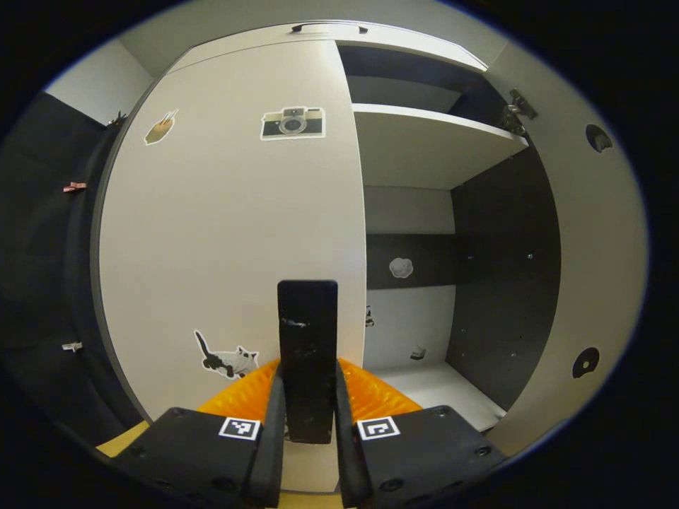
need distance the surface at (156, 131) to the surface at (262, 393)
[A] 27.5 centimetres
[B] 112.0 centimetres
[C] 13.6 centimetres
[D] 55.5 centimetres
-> A
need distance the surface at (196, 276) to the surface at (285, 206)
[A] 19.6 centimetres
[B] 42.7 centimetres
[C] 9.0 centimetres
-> C
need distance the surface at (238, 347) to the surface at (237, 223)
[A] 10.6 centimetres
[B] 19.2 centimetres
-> A
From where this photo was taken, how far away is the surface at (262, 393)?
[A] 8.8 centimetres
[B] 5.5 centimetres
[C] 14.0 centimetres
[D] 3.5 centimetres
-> A
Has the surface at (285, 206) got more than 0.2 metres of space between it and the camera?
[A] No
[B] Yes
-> A
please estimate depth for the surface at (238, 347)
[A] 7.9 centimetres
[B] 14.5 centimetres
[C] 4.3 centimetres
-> B
